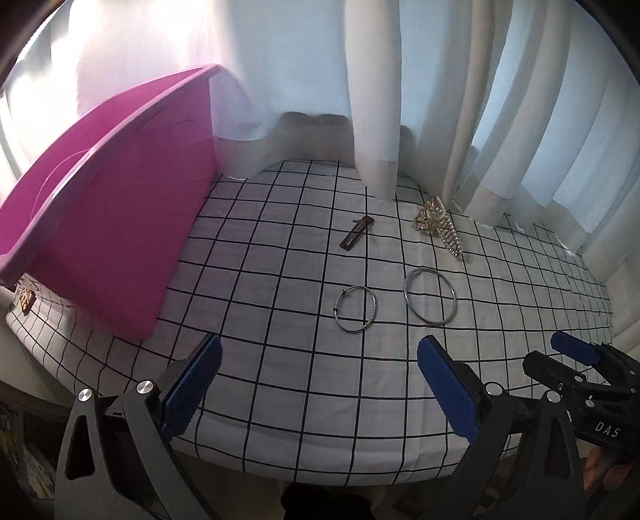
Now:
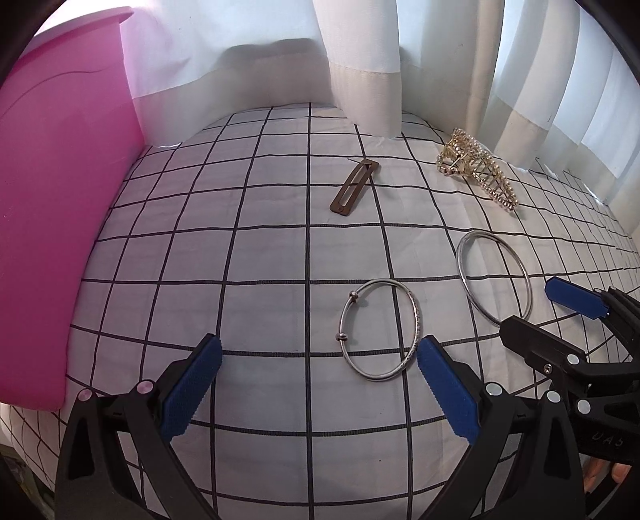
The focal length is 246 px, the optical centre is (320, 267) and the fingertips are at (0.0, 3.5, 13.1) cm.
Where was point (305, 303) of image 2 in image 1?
[320, 291]
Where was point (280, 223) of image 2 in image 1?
[311, 250]
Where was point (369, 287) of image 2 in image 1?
[353, 289]
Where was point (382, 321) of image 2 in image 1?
[357, 306]
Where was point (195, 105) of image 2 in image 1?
[259, 152]
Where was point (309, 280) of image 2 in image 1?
[324, 281]
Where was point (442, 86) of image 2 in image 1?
[430, 164]
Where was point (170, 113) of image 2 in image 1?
[242, 156]
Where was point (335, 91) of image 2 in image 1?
[356, 161]
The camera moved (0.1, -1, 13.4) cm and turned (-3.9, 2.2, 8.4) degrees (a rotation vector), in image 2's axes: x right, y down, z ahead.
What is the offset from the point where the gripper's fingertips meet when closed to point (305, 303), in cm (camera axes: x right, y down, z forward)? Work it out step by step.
Match in image 1: (320, 291)
Lens distortion: small
Corrected for the turn = (320, 291) rotated by (3.9, -2.2, -8.4) degrees = (313, 275)
Parallax in y = 275 - 303 = -28 px
Pixels from centre = 275 - 267 = 8 px
Depth = (focal length · move down - pixels from centre · move ahead) / parallax = (246 · (-1) - 8 · 13.4) / (-28) = (-246 - 107.2) / (-28) = -353.2 / (-28) = 12.6 cm
Right of the camera = (x - centre x) · depth / focal length = (305 - 320) · 12.6 / 246 = -0.8 cm
Down from the camera = (y - centre y) · depth / focal length = (303 - 267) · 12.6 / 246 = 1.8 cm
From the fingertips = (right, down, depth) - fingertips = (-0.8, 1.8, 12.6) - (0.0, 3.5, 13.1) = (-0.8, -1.7, -0.5) cm
Between the fingers? maybe
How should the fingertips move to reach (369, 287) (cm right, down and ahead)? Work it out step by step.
Match in image 1: (353, 289)
Lens distortion: small
Corrected for the turn = (353, 289) rotated by (3.9, -2.2, -8.4) degrees = (345, 268)
Parallax in x = 345 - 369 = -24 px
Pixels from centre = 345 - 320 = 25 px
Depth = (focal length · move right - pixels from centre · move ahead) / parallax = (246 · 0.1 - 25 · 13.4) / (-24) = (24.6 - 335) / (-24) = -310.4 / (-24) = 12.9 cm
Right of the camera = (x - centre x) · depth / focal length = (369 - 320) · 12.9 / 246 = 2.6 cm
Down from the camera = (y - centre y) · depth / focal length = (287 - 267) · 12.9 / 246 = 1.0 cm
From the fingertips = (right, down, depth) - fingertips = (2.6, 1.0, 12.9) - (0.0, 3.5, 13.1) = (2.6, -2.5, -0.2) cm
Between the fingers? no
